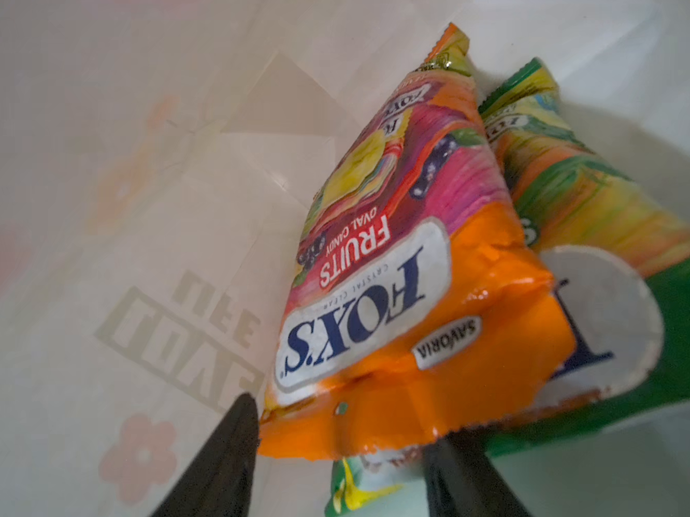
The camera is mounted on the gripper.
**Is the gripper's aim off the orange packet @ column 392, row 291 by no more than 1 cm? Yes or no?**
no

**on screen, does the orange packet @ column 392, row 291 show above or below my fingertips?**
In the shot, the orange packet @ column 392, row 291 is above the fingertips.

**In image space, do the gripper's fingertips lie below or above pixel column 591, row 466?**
In the photo, the gripper's fingertips are above pixel column 591, row 466.

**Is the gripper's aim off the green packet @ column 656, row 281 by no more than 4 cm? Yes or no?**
no

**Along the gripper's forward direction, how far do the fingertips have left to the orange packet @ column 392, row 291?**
In the gripper's forward direction, the gap from the tips to the orange packet @ column 392, row 291 measures 3.2 cm.

